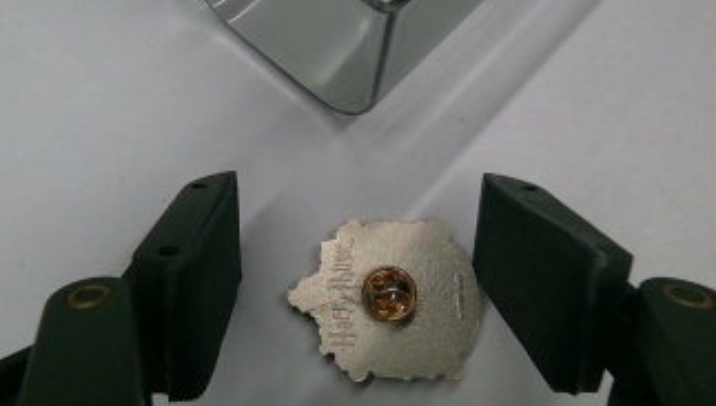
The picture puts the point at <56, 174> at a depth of 111 millimeters.
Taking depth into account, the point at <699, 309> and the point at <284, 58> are 95 millimeters apart.
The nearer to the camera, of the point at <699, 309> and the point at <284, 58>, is the point at <699, 309>.
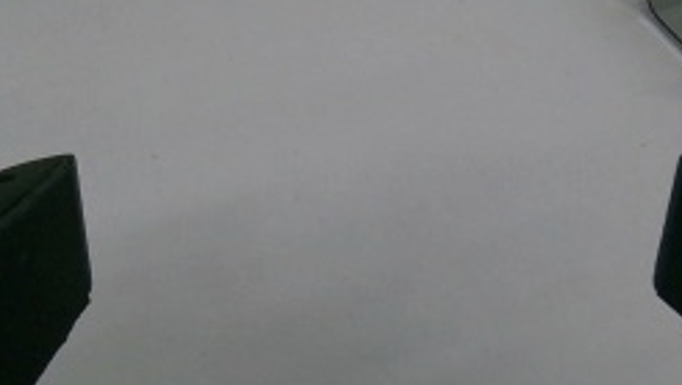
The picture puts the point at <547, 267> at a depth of 160 millimeters.
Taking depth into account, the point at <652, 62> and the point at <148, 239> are 176 millimeters apart.
